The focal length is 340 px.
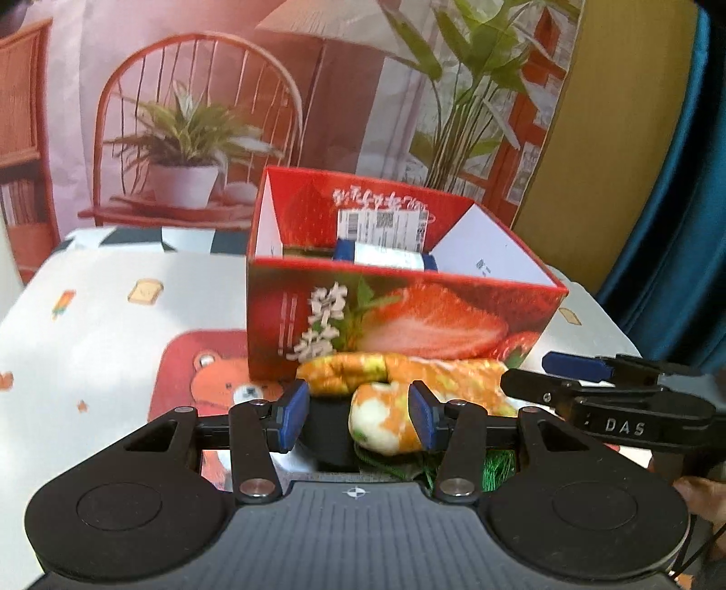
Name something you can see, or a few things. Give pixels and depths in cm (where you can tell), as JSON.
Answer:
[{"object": "shipping label", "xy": [384, 227], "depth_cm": 44.1}, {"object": "cartoon-print cloth", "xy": [91, 318], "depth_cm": 28.4}, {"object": "red strawberry box", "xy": [409, 313], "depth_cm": 26.1}, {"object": "white label", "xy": [386, 258]}]

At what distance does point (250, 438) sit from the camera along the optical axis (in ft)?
0.26

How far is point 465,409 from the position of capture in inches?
3.79

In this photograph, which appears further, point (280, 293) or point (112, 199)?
point (112, 199)

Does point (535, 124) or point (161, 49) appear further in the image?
point (535, 124)

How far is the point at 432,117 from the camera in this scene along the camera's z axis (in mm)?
525

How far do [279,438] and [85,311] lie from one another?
343mm

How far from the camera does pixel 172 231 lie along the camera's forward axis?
1.492ft

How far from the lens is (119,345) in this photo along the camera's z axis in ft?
0.89

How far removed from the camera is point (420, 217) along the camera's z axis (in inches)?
17.40

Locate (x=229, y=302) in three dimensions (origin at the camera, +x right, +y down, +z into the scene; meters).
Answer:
(-0.137, -0.003, 0.356)

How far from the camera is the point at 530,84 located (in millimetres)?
482

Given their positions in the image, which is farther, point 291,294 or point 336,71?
point 336,71

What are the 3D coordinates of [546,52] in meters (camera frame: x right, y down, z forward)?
(0.369, -0.486, 0.435)

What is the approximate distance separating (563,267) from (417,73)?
1.862ft

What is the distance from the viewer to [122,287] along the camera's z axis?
334 millimetres

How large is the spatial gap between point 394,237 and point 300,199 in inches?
5.41

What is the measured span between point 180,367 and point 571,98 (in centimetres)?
80.0
